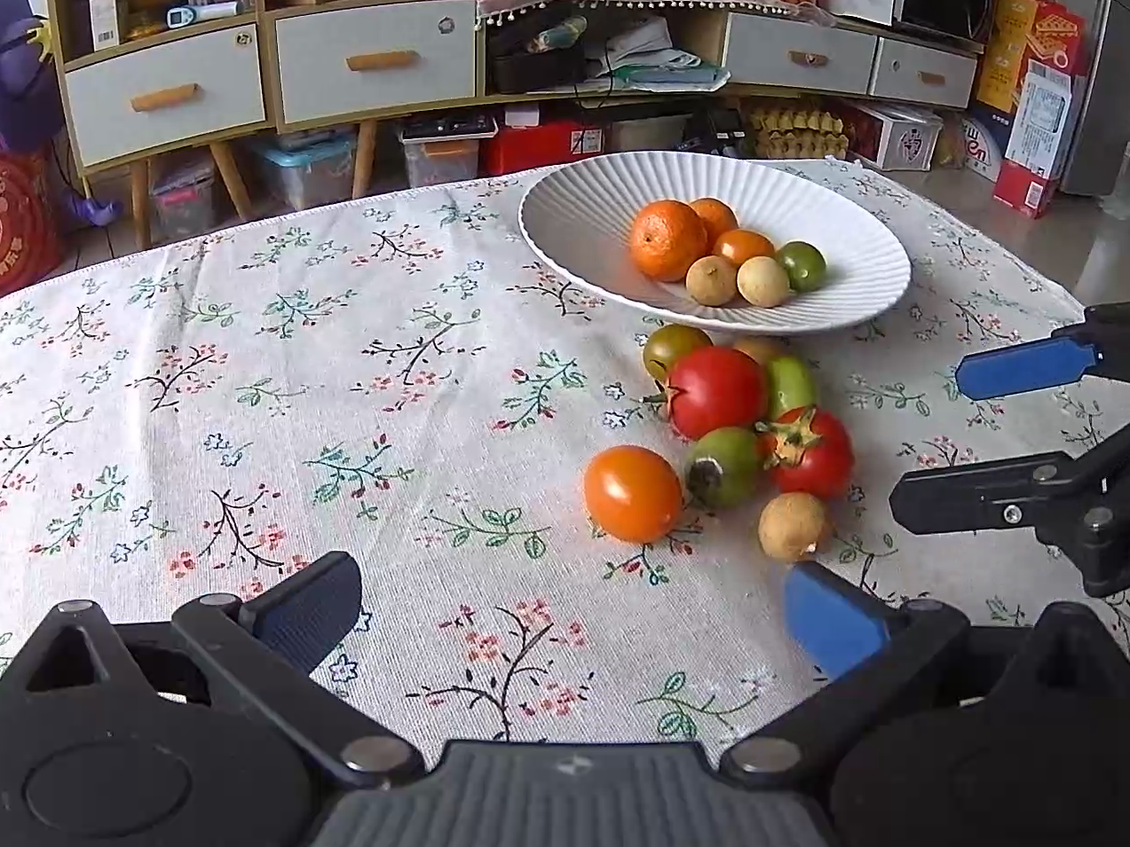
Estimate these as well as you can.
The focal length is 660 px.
Prompt: What gripper opening do I need for the green fruit @ (x=723, y=466)?
Response: 0.027 m

Prompt: Give your best guess for how wide the smaller orange tomato @ (x=629, y=485) is.
Response: 0.034 m

Prompt: Which is closer to where the photo was taken from, the green fruit @ (x=723, y=466) or the white ribbed plate?
Response: The green fruit

Prompt: Which of the smaller orange tomato @ (x=629, y=485) and the red tomato @ (x=714, y=385) is at the greater distance from the camera?
Response: The red tomato

